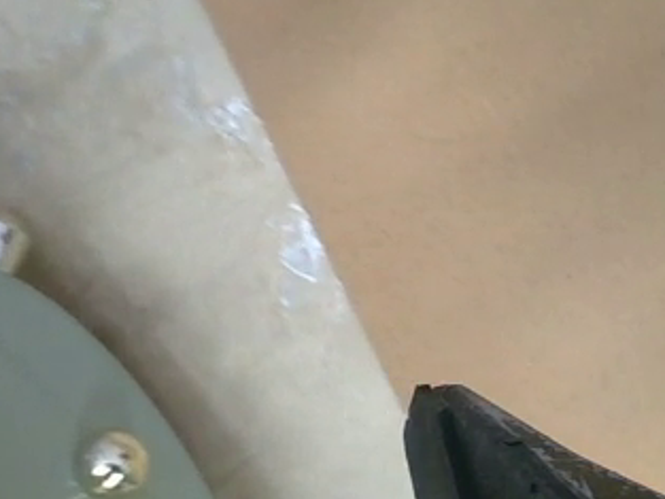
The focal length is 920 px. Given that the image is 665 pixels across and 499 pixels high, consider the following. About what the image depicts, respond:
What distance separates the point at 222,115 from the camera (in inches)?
11.32

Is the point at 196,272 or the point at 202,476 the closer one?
the point at 196,272

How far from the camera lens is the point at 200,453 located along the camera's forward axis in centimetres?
34.8

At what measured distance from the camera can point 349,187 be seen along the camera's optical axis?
0.942ft

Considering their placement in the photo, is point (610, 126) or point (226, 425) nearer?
point (610, 126)

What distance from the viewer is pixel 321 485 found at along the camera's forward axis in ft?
1.11

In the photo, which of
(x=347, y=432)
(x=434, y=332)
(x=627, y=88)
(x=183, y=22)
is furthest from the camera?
(x=347, y=432)

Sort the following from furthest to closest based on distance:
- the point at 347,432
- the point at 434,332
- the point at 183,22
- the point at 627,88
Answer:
the point at 347,432 → the point at 434,332 → the point at 183,22 → the point at 627,88

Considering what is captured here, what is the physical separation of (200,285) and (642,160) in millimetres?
145

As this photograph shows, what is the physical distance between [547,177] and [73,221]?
16.0 centimetres

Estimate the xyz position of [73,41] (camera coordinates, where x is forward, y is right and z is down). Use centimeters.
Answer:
(28.8, -8.4, -6.8)

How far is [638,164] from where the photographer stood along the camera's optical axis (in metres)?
0.26

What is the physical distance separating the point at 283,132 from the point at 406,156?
3.9 cm

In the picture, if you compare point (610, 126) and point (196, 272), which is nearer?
point (610, 126)

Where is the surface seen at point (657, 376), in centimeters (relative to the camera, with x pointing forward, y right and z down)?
(28.9, 9.6, 3.8)

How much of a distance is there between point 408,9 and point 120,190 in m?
0.12

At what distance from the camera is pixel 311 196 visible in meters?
0.29

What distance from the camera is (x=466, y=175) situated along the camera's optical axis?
27.6 cm

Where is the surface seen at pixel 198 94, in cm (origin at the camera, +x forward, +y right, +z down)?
(28.6, -4.3, -4.9)

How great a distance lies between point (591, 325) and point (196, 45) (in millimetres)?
147

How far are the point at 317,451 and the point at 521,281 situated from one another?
0.10 metres

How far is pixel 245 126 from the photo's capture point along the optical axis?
0.29 metres

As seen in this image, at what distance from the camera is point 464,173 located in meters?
0.28
